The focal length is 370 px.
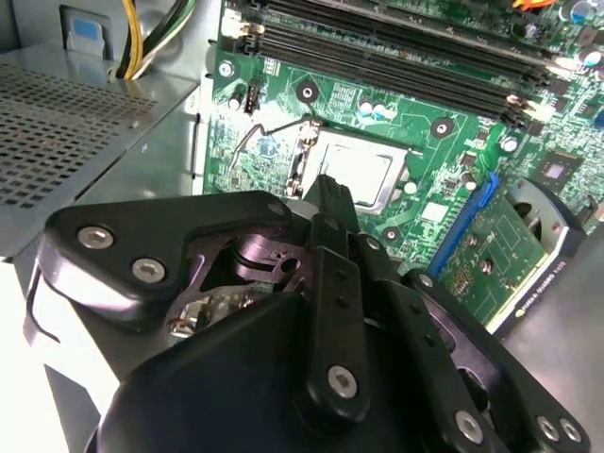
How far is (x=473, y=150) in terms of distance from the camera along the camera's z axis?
21.0 centimetres

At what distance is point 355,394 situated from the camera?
0.063 m

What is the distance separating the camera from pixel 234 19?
168 mm

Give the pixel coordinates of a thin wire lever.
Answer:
(247,138)

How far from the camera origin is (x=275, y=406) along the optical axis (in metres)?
0.062

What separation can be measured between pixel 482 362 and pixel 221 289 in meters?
0.074

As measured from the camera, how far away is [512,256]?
0.178 meters

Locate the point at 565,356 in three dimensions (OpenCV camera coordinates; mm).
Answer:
(200, 100, 279)

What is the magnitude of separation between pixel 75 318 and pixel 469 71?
0.646 ft

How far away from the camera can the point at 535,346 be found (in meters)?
0.283

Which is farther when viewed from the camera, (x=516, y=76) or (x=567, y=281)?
(x=567, y=281)

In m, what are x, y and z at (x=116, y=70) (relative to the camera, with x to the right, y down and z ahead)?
(-0.091, -0.076, 0.182)

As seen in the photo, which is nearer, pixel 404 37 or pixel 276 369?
pixel 276 369

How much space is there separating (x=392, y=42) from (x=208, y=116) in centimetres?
10.9

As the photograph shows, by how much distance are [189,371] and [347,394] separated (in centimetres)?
2.6

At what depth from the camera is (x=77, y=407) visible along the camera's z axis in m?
0.142

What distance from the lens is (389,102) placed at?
0.199 metres

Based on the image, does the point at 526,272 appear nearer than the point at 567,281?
Yes
